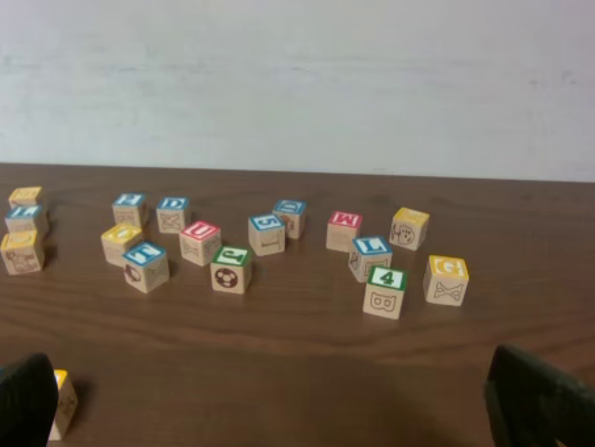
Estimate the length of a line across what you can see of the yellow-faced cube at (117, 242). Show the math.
True size: about 4.1 cm
Endpoints: (106, 259), (130, 225)
Size in the image = sqrt((130 - 106)^2 + (259 - 225)^2) = 42 px
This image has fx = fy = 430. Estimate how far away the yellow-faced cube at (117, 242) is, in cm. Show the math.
Distance = focal length * true size / size in the image = 430 * 4.1 / 42 = 42.0 cm
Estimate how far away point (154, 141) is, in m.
0.623
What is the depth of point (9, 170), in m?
0.637
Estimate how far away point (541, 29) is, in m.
0.514
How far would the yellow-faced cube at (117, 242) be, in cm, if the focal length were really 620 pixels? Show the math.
Distance = focal length * true size / size in the image = 620 * 4.1 / 42 = 60.5 cm
